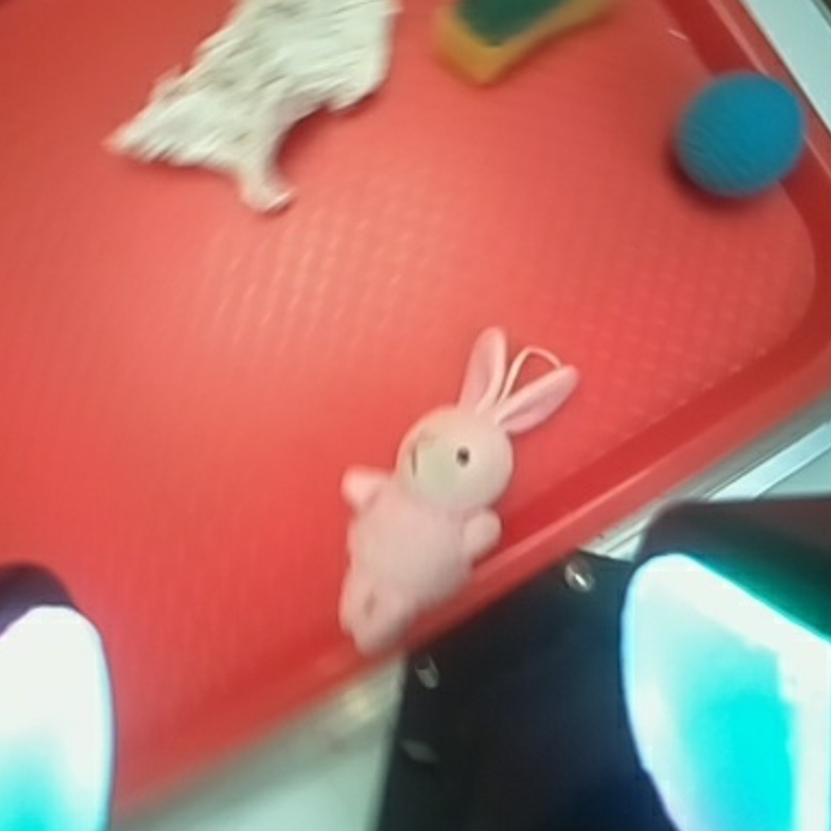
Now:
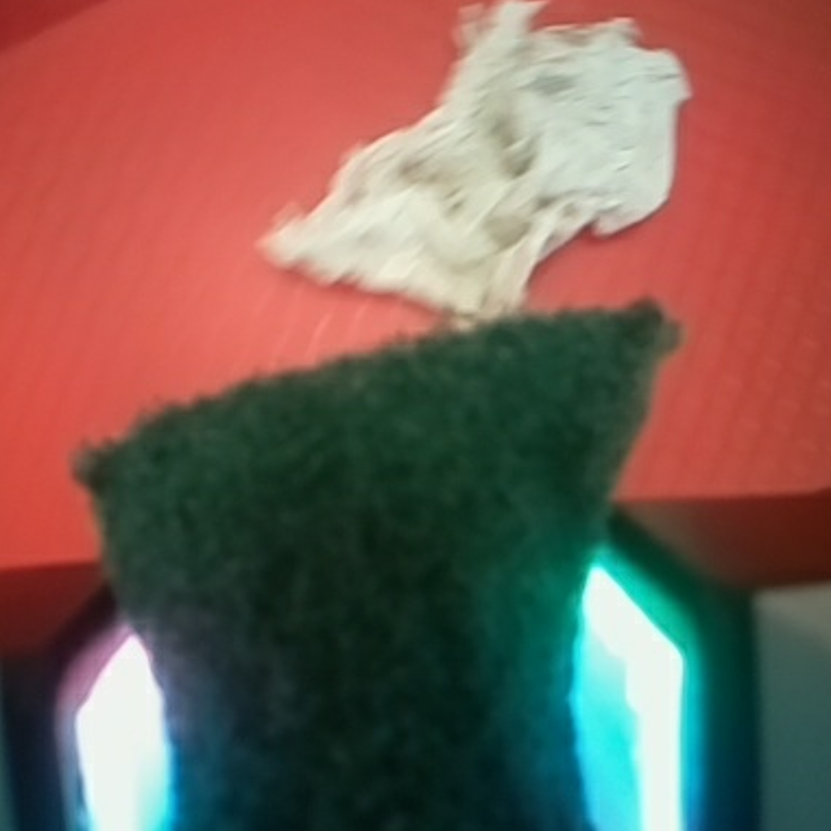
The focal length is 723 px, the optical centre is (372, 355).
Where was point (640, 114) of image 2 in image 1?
[357, 27]
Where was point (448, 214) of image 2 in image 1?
[230, 107]
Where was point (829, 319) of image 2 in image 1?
[519, 152]
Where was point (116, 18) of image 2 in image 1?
[12, 15]
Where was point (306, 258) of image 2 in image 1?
[141, 146]
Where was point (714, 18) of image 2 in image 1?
out of view
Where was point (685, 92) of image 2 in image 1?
[397, 8]
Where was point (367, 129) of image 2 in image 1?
[184, 65]
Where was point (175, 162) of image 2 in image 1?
[58, 104]
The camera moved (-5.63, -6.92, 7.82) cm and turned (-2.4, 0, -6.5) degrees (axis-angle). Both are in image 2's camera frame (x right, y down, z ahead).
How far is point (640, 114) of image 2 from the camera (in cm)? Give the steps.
Match in image 1: (357, 27)
Lens distortion: small
Corrected for the turn = (357, 27) rotated by (2.4, 0, 6.5) degrees = (396, -10)
Shift in x = 396 - 640 = -244 px
Pixels from centre = 396 - 372 = 24 px
Depth = (focal length * move right - pixels from centre * move ahead) / shift = (723 * (-5.63) - 24 * 7.82) / (-244) = (-4070.49 - 187.68) / (-244) = -4258.17 / (-244) = 17.5 cm
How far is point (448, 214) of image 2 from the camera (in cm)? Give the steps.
Match in image 1: (230, 107)
Lens distortion: small
Corrected for the turn = (230, 107) rotated by (2.4, 0, 6.5) degrees = (259, 58)
Shift in x = 259 - 448 = -189 px
Pixels from centre = 259 - 372 = -113 px
Depth = (focal length * move right - pixels from centre * move ahead) / shift = (723 * (-5.63) - (-113) * 7.82) / (-189) = (-4070.49 - (-883.66)) / (-189) = -3186.83 / (-189) = 16.9 cm
